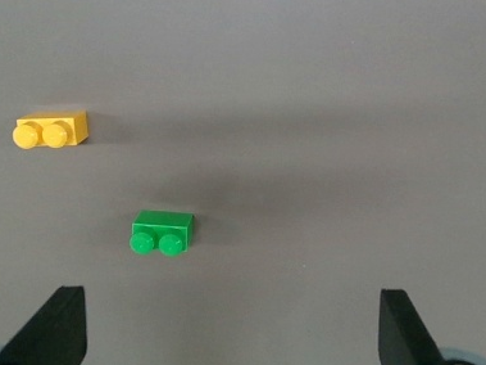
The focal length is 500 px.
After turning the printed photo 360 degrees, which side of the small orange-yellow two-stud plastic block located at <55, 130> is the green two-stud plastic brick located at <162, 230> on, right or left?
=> right
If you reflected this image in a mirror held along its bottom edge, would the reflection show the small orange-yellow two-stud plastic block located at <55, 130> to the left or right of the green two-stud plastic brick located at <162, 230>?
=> left
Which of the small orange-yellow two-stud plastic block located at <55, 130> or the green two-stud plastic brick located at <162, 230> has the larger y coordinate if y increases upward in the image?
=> the small orange-yellow two-stud plastic block
